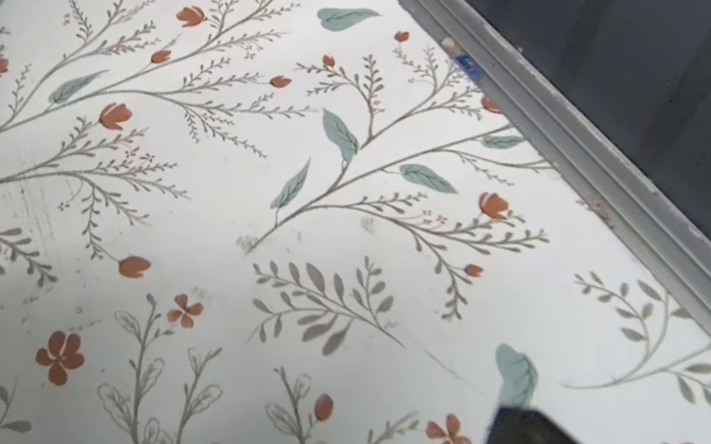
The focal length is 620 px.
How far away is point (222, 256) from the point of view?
0.804 ft

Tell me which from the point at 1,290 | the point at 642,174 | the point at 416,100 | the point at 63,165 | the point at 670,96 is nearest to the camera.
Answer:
the point at 1,290

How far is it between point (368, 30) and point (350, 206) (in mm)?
106

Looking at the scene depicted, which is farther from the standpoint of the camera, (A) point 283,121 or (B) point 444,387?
(A) point 283,121

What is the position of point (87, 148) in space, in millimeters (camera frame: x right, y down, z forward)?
(-120, -29, 261)

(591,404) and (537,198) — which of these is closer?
(591,404)

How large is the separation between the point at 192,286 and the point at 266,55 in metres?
0.124

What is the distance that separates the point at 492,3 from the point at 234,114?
0.647 ft

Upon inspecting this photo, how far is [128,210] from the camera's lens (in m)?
0.248

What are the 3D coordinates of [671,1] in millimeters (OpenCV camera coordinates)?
(139, -96, 309)

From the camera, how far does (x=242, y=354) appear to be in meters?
0.228

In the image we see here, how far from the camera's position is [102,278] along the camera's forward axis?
9.14 inches

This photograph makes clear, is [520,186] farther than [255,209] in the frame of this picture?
Yes

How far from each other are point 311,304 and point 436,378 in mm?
47

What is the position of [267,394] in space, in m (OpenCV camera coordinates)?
(-0.032, 0.053, 0.222)

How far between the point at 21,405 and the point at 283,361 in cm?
9.1

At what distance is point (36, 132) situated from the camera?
0.260 m

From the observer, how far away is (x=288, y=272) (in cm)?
24.8

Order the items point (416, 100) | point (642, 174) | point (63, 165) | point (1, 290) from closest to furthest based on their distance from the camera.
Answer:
point (1, 290), point (63, 165), point (416, 100), point (642, 174)

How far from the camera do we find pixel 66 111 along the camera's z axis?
0.270 m

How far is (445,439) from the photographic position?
22.7 cm

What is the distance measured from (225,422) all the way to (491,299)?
0.349 ft

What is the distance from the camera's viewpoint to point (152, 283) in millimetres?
235
